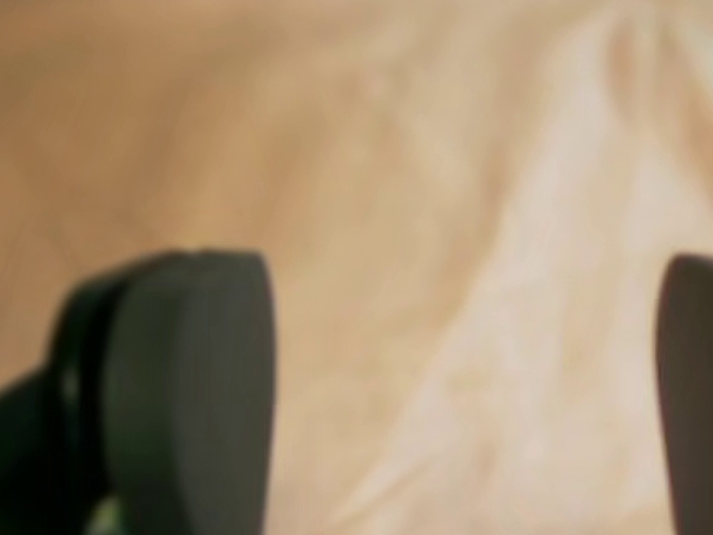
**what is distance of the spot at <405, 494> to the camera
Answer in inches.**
8.5 inches

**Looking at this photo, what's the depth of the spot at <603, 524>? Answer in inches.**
8.2 inches

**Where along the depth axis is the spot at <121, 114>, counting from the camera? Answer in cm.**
26.5 centimeters

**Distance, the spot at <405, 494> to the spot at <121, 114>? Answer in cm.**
13.2 centimeters

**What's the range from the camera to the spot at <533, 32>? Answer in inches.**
10.5 inches

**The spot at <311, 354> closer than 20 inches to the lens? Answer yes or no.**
yes

